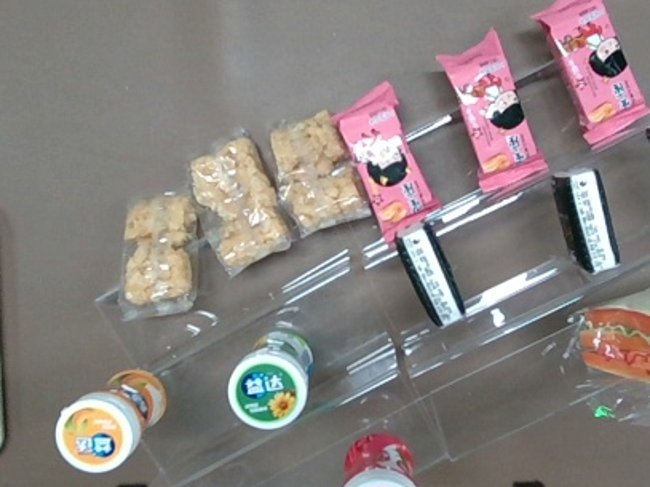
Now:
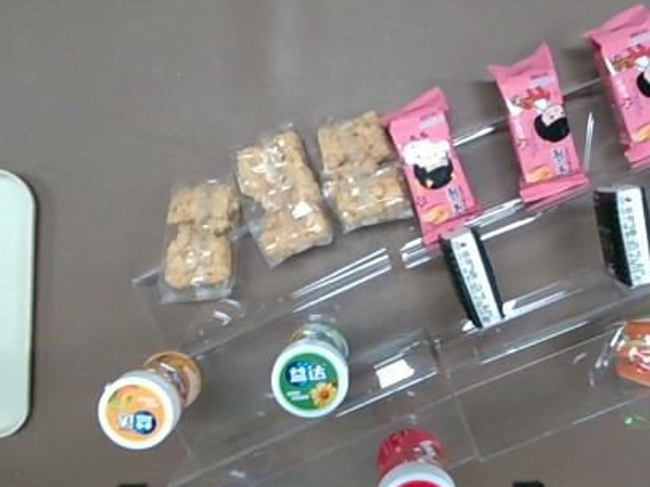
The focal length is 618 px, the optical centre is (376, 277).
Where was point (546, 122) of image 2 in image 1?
[500, 109]
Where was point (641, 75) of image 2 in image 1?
[593, 54]
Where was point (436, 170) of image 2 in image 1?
[390, 166]
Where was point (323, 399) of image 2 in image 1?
[282, 410]
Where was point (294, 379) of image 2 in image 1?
[251, 391]
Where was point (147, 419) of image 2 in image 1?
[106, 441]
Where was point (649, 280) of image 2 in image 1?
[610, 265]
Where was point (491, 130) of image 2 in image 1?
[447, 121]
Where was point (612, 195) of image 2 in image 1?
[566, 180]
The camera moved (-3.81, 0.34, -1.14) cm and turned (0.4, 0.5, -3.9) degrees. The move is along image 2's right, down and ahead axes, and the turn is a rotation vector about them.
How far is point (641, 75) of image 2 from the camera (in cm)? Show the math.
Same point in image 1: (593, 54)
Lens distortion: small
With the camera's turn undone = (593, 54) rotated by (-0.4, -0.5, 3.9) degrees = (601, 75)
Disparity in x = 601 - 641 = -40 px
Pixels from centre = 601 - 376 = 225 px
Depth = (focal length * move right - pixels from centre * move ahead) / disparity = (618 * (-3.81) - 225 * (-1.14)) / (-40) = (-2354.58 - (-256.5)) / (-40) = -2098.08 / (-40) = 52.5 cm
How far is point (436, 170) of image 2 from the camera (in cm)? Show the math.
Same point in image 1: (390, 166)
Lens distortion: small
With the camera's turn undone = (390, 166) rotated by (-0.4, -0.5, 3.9) degrees = (392, 171)
Disparity in x = 392 - 436 = -44 px
Pixels from centre = 392 - 376 = 16 px
Depth = (focal length * move right - pixels from centre * move ahead) / disparity = (618 * (-3.81) - 16 * (-1.14)) / (-44) = (-2354.58 - (-18.24)) / (-44) = -2336.34 / (-44) = 53.1 cm
